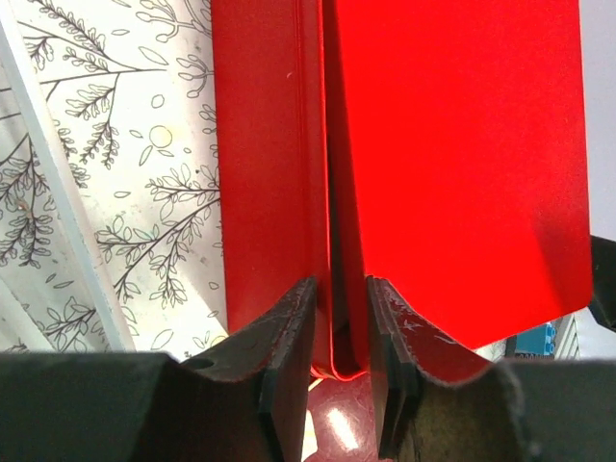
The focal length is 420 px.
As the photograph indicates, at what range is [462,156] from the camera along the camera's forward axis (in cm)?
18.5

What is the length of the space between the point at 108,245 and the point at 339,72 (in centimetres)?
10.6

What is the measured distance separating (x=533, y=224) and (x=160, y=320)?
7.59 inches

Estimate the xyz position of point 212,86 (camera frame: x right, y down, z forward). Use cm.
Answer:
(-4.1, -6.3, 18.6)

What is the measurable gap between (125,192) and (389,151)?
0.335ft

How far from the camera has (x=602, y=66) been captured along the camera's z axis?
1.273 feet

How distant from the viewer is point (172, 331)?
17.8 cm

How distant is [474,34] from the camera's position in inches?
7.51

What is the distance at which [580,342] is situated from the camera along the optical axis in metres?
0.610

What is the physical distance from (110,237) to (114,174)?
0.076 ft

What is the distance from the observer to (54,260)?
0.150 m

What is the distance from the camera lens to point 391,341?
0.085 meters

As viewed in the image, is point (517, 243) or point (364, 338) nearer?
point (364, 338)

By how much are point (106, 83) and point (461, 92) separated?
5.78 inches

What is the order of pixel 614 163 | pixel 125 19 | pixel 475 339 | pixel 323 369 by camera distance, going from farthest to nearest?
pixel 614 163 → pixel 475 339 → pixel 125 19 → pixel 323 369

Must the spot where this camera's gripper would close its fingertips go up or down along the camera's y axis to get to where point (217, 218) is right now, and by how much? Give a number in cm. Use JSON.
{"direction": "up", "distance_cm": 2.6}

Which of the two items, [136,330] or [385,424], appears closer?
[385,424]

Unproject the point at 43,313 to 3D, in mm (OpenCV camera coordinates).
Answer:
(-89, 28, 148)

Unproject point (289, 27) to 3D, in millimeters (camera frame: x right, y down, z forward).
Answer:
(-6, -70, 144)

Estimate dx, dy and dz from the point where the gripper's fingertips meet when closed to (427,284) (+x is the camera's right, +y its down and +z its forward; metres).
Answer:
(0.038, 0.002, 0.023)

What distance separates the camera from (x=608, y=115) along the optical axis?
0.408m

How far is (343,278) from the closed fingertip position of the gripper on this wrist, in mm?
4

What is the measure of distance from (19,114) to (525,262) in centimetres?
22.6

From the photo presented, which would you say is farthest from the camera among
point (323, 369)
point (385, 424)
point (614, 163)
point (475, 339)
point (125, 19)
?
point (614, 163)

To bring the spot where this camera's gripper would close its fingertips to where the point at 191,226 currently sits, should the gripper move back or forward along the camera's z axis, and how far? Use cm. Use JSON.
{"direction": "forward", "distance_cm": 3.4}

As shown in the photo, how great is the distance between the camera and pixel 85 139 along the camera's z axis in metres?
0.155
